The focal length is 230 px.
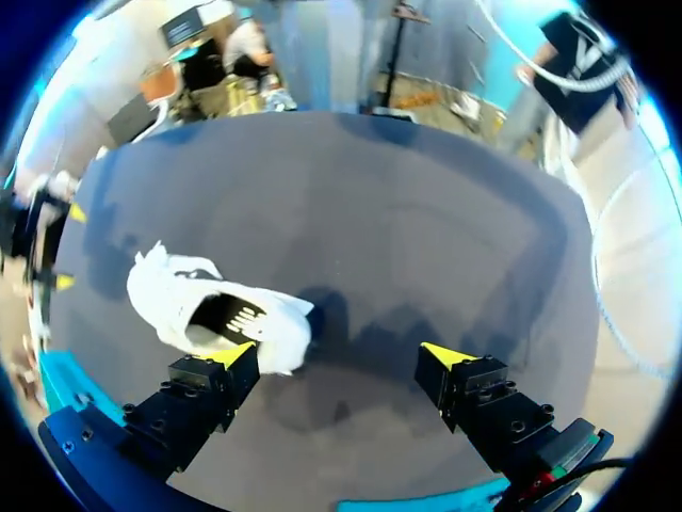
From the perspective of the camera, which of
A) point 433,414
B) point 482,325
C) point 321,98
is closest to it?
point 433,414

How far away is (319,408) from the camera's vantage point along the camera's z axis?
0.770ft

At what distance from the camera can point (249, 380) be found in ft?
0.310

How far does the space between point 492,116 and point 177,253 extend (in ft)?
7.896

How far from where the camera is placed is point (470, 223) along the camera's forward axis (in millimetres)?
295

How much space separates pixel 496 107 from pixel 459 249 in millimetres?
2405

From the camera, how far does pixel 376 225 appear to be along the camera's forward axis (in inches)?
11.55

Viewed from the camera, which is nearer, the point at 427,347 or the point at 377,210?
the point at 427,347

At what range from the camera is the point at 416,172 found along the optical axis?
0.316 m

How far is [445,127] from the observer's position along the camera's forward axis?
1.319 m

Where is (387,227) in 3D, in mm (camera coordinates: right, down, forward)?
(64, -44, 293)

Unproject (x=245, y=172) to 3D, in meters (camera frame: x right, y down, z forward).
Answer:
(-0.149, -0.142, 0.318)

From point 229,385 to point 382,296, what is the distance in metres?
0.219

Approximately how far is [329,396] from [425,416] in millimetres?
131

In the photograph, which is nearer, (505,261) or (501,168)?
(505,261)

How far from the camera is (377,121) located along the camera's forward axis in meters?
0.345

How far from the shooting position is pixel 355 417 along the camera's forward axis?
0.758 ft
